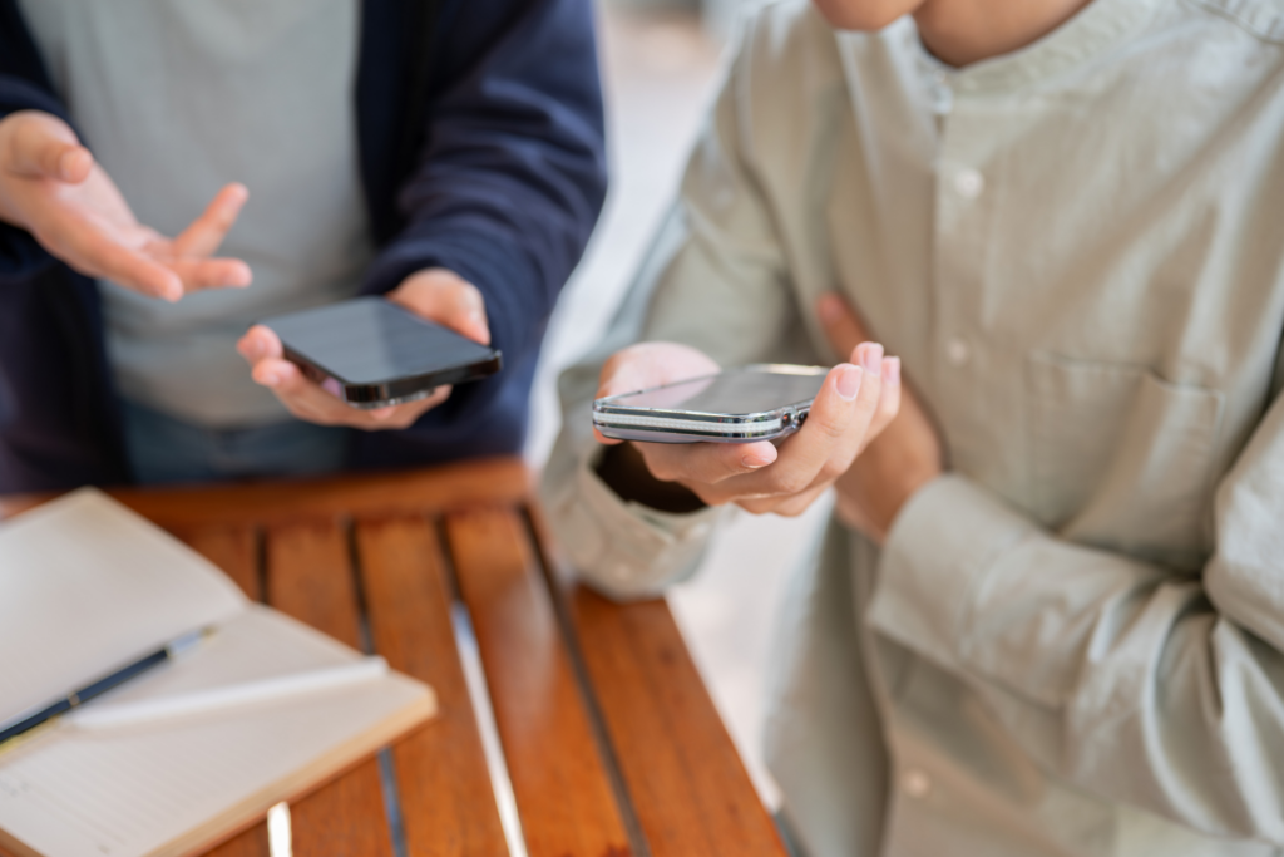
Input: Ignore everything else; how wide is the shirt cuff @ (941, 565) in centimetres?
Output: about 6.4 cm
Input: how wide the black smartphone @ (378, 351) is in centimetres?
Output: about 6.0 cm
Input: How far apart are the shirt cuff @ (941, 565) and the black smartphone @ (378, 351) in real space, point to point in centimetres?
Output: about 35.5 cm
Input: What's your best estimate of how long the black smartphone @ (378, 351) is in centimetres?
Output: about 13.7 cm
